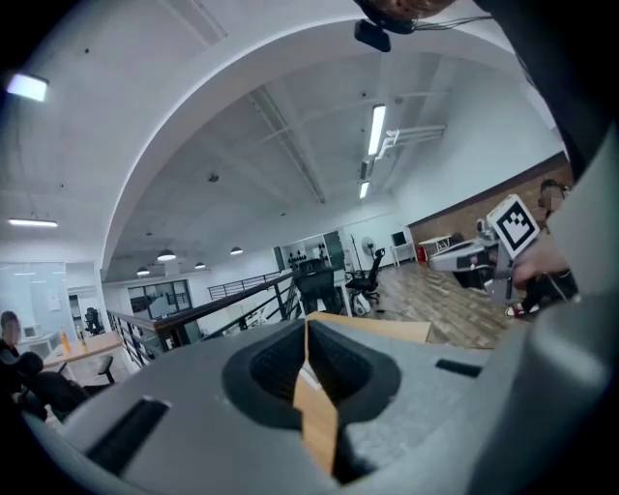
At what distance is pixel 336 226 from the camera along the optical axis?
524.5cm

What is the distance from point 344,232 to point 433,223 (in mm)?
2933

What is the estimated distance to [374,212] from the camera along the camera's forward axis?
517.1 centimetres

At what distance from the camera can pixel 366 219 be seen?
5.179 meters

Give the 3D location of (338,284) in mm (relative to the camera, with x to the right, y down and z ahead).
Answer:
(445, 560, 2080)

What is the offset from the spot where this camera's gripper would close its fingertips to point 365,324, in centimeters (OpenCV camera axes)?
(29.7, 36.0, 58.3)

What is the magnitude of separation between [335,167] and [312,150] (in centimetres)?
107.6

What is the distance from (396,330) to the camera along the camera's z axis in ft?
1.777

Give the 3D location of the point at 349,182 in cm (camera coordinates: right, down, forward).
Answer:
(146.8, -227.0, 476.3)

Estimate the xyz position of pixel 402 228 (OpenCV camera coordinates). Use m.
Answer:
(3.645, -0.698, 4.996)

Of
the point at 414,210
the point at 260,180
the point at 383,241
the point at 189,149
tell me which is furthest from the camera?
the point at 383,241

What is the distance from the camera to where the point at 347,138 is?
2.722 m

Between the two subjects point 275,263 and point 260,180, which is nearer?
point 260,180

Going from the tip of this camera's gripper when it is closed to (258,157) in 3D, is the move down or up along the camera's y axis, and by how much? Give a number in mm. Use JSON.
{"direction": "up", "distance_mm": 1959}

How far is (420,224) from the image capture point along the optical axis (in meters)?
4.150

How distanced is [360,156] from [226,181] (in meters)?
3.476

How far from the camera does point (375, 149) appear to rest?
7.916 feet

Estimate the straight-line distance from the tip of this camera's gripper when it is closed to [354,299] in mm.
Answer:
2475

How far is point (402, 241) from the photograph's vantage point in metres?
4.914

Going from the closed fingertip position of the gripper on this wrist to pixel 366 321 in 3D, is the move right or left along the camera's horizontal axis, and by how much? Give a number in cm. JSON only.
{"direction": "right", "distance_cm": 31.3}

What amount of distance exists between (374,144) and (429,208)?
2701mm

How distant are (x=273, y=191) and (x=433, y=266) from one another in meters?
4.425

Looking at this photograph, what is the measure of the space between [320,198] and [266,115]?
3.701 metres

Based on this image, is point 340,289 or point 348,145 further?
point 348,145

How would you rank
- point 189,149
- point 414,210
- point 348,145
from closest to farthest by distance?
point 189,149, point 348,145, point 414,210

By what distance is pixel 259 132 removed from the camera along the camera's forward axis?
83.56 inches

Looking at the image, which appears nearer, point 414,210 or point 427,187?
point 427,187
